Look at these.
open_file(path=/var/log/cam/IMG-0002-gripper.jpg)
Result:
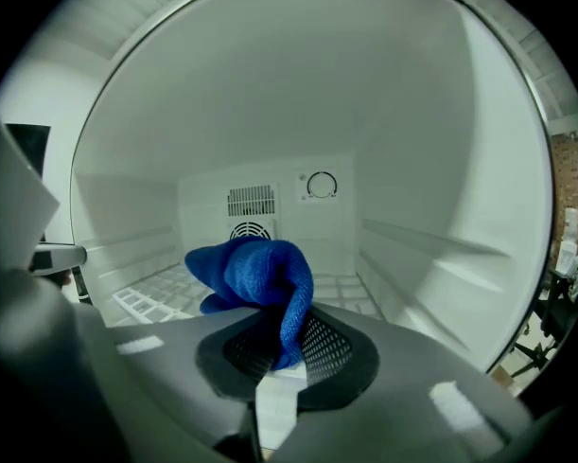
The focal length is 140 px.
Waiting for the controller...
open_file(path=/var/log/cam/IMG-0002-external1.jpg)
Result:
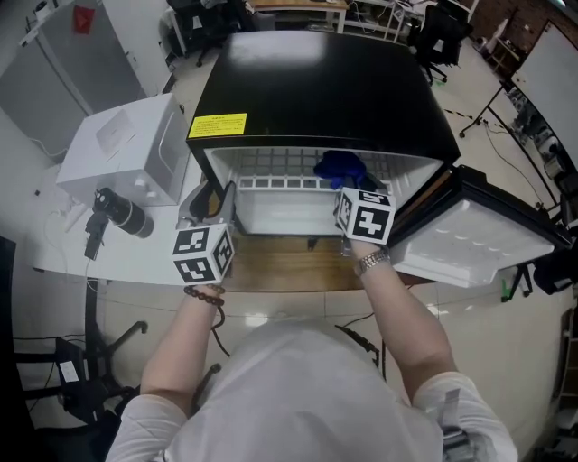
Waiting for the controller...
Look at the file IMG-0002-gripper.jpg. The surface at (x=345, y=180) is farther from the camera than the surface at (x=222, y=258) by 10.1 cm.
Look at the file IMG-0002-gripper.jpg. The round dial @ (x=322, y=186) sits 20.9 cm from the camera.
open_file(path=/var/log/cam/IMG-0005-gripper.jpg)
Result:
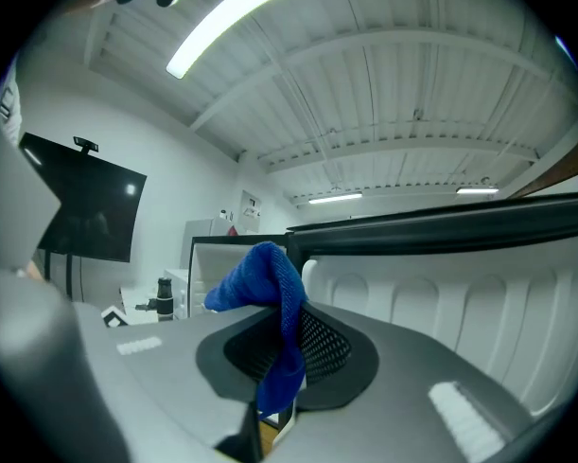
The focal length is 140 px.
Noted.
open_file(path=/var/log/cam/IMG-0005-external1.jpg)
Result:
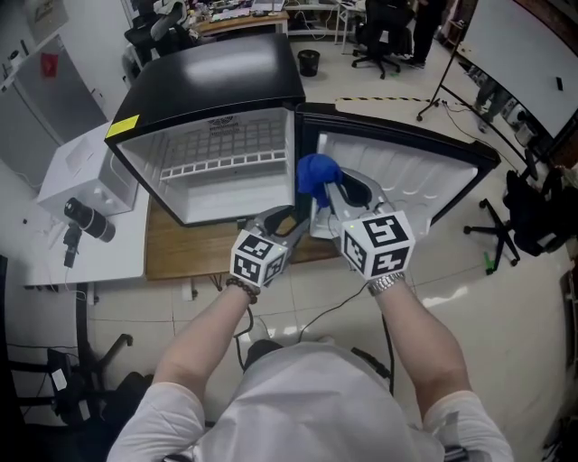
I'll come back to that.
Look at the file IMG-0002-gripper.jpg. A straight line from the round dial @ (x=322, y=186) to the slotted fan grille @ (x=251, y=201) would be 12.0 cm long.
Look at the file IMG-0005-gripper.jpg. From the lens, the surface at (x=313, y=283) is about 14.4 cm away.
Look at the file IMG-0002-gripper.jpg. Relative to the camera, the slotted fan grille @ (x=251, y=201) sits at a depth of 23.8 cm.
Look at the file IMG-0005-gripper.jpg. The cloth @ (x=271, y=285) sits 9.4 cm from the camera.
